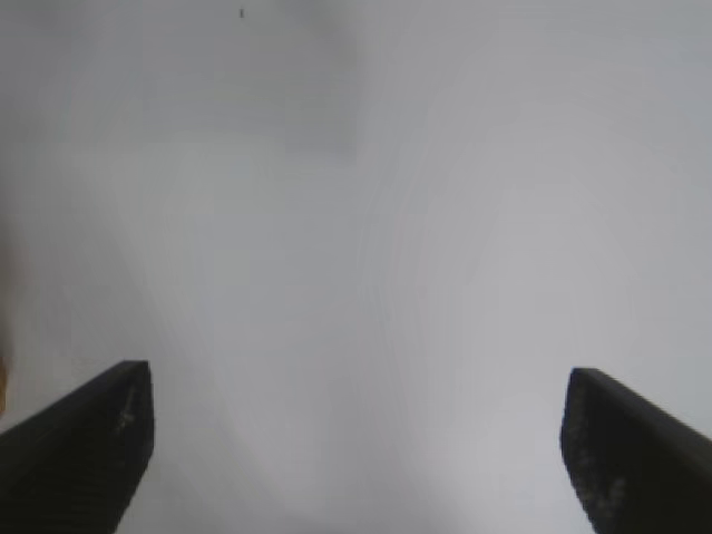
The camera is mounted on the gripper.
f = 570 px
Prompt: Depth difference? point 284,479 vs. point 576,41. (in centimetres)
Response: 8.3

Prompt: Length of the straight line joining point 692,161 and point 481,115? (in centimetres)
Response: 9.0

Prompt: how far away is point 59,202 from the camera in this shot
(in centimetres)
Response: 24.5

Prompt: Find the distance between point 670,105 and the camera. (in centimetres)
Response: 22.7

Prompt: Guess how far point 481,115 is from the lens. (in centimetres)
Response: 23.0

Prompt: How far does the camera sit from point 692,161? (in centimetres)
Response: 23.4

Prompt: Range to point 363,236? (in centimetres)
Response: 24.7

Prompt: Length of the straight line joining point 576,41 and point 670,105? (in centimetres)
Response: 4.7

